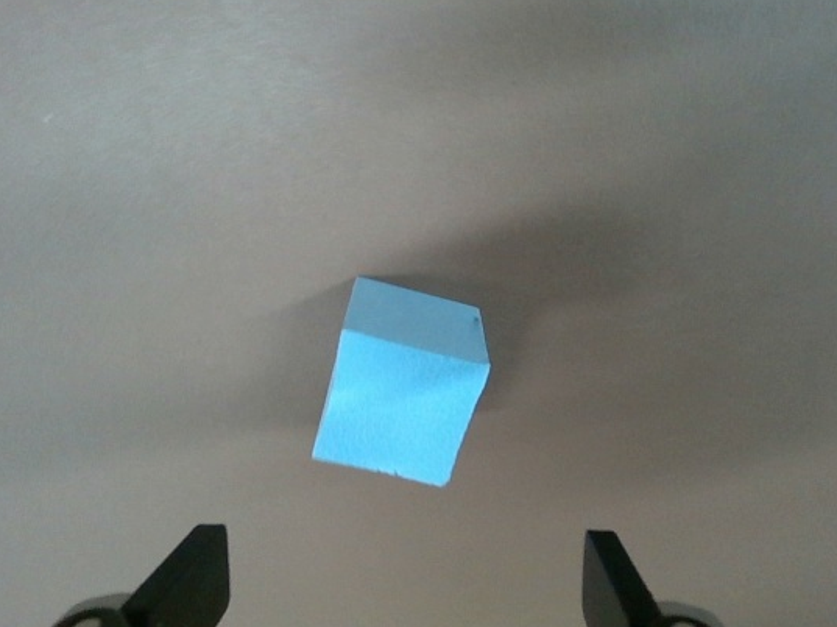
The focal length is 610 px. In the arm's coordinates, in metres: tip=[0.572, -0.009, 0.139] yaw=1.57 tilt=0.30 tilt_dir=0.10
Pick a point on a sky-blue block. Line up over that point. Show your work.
Sky-blue block: at (410, 375)
Going straight down, the gripper lands at: (411, 416)
Error right in the image ≈ 0.001 m
Error up in the image ≈ 0.018 m
Image right, in the arm's axes = (cos(yaw), sin(yaw)) = (cos(1.57), sin(1.57)) = (0.001, 1.000)
Image up, in the arm's axes = (-sin(yaw), cos(yaw)) = (-1.000, 0.001)
Move = error right × image right + error up × image up = 0.001 × (0.001, 1.000) + 0.018 × (-1.000, 0.001) = (-0.018, 0.001) m
Target = tip + move = (0.572, -0.009) + (-0.018, 0.001) = (0.554, -0.008) m
Distance to move = √((-0.018)² + 0.001²) = 0.018 m
Already lined up (within 0.02 m)? 0.018 < 0.02, so yes
